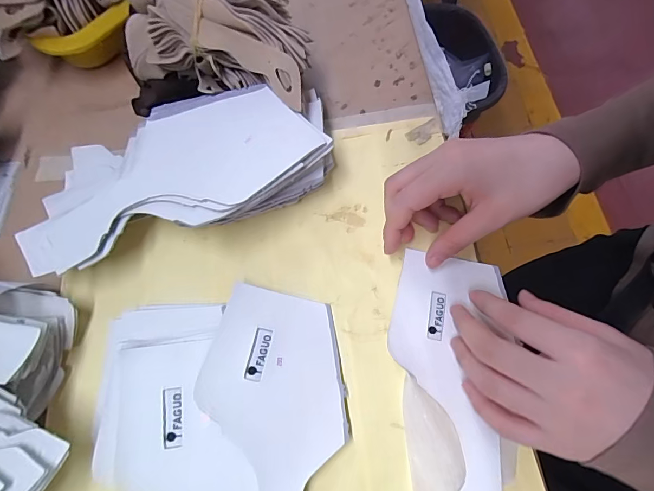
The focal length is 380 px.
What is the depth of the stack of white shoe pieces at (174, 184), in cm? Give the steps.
Edges: (15, 238), (331, 137)
Real size ≈ 25.3 cm
Size in the image = sqrt((331 - 15)^2 + (238 - 137)^2) = 332 px
Depth = focal length * real size / size in the image = 380 * 25.3 / 332 = 29.0 cm
